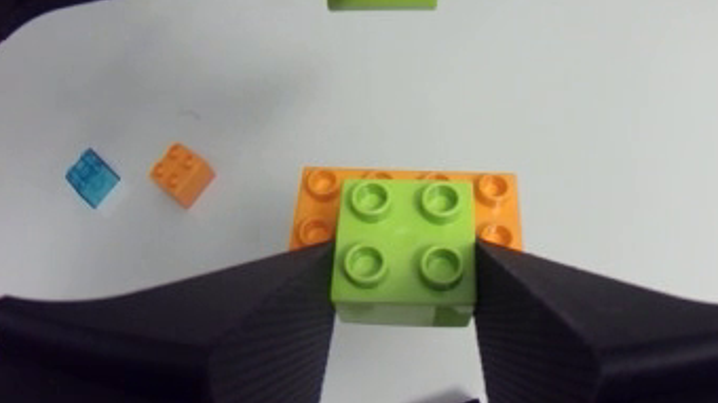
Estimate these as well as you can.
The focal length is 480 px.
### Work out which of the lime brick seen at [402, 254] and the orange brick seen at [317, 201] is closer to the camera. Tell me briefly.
The lime brick, it seems.

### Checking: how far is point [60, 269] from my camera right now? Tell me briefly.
About 303 mm from the camera.

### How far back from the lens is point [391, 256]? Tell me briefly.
Depth: 107 mm.

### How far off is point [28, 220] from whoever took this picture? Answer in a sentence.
The camera is 331 mm from point [28, 220].

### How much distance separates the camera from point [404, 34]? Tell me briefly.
Estimated at 349 mm.

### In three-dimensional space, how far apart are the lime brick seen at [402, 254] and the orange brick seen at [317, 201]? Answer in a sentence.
My estimate is 33 mm.

